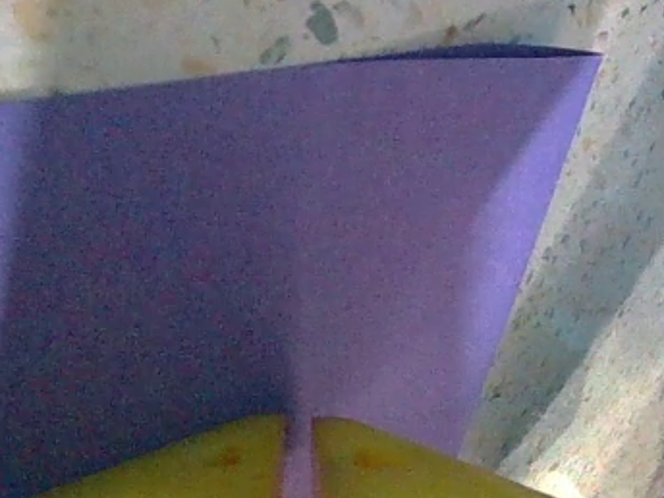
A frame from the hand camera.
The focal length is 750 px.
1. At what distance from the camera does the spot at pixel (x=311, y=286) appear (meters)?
roughly 0.083m
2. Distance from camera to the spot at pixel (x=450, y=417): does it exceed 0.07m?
yes
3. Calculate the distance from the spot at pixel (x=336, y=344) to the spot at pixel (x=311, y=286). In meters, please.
roughly 0.012m
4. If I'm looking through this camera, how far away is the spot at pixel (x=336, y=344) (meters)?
roughly 0.092m
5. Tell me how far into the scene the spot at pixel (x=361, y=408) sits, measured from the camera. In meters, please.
roughly 0.104m
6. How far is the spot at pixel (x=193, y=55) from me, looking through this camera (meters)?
roughly 0.060m
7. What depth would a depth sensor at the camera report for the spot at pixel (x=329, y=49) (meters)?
roughly 0.072m
